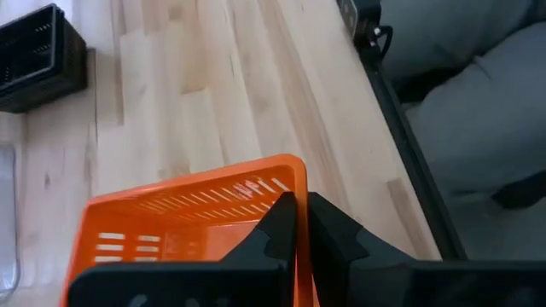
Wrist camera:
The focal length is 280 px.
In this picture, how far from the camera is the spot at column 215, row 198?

About 152 millimetres.

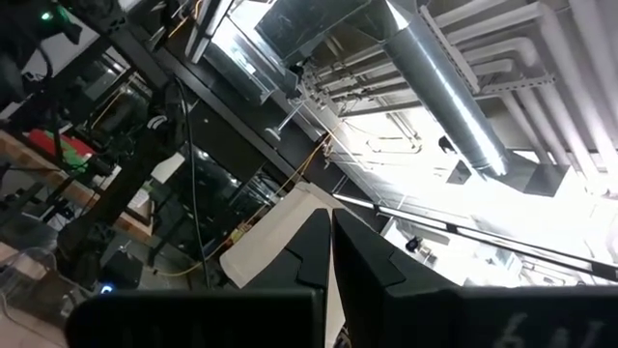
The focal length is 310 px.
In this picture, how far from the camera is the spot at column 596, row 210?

About 2423 millimetres.

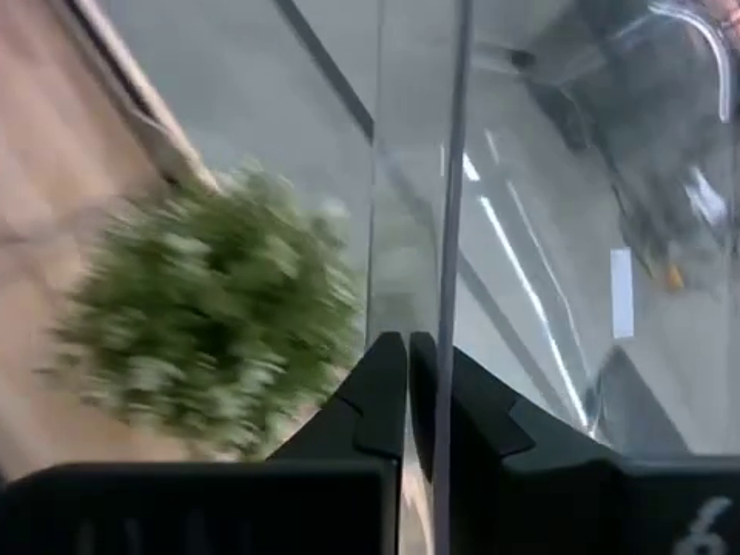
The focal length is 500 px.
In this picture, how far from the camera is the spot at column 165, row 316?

About 219 millimetres.

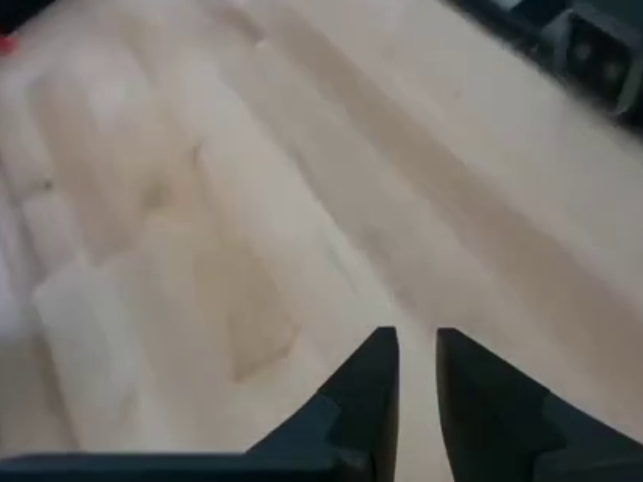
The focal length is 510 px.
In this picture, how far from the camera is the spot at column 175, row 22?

About 401 millimetres.

